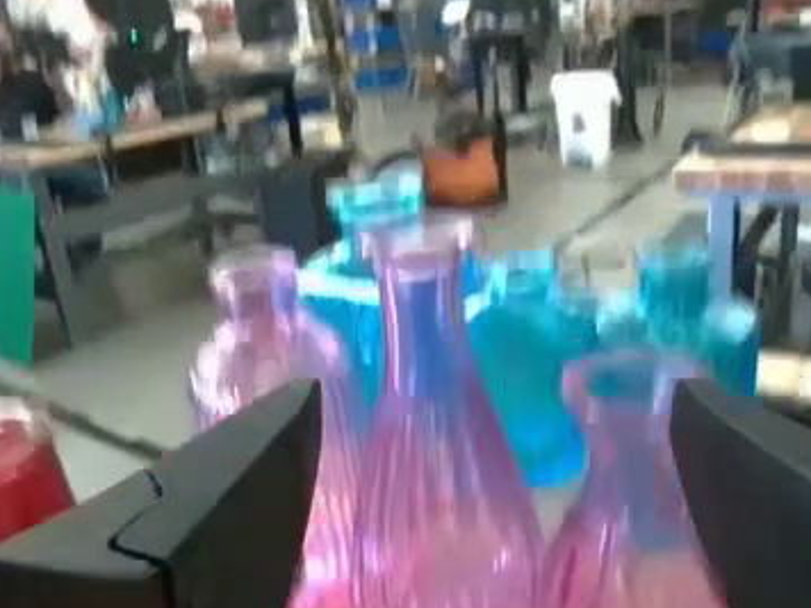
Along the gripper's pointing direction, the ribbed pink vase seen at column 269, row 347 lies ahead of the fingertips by 12.6 cm.
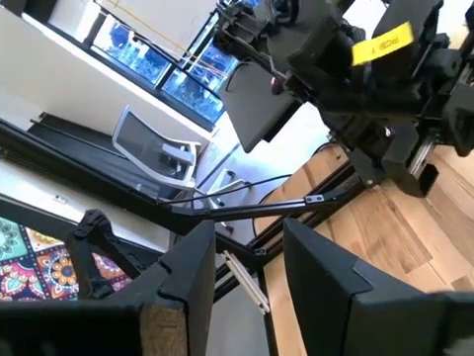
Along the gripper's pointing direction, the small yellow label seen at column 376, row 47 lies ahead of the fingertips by 16.3 cm.
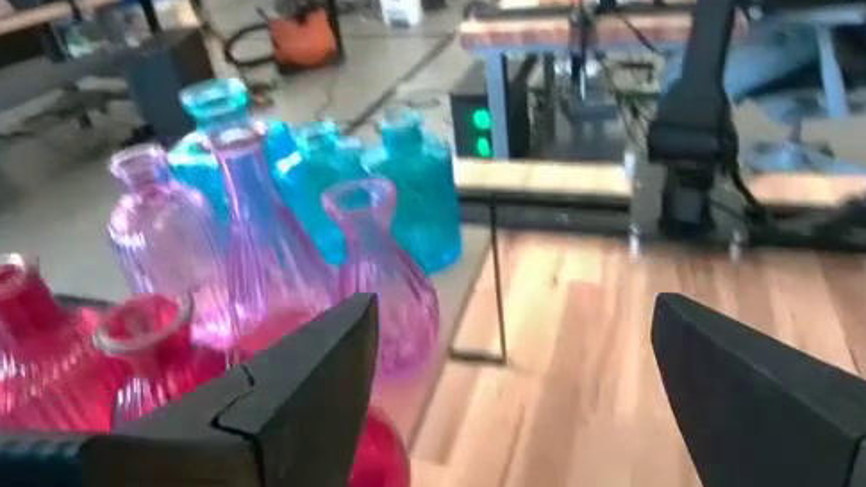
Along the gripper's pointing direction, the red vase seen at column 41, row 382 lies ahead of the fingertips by 9.8 cm.
